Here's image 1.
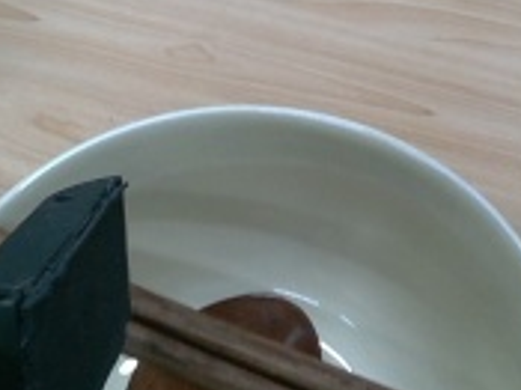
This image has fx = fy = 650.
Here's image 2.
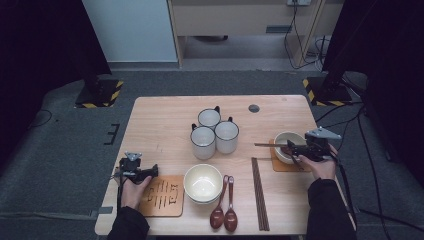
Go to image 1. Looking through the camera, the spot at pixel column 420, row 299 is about 16 centimeters away.
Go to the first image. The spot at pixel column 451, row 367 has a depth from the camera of 15 centimeters.
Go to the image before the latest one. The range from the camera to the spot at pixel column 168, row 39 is 28 centimeters.
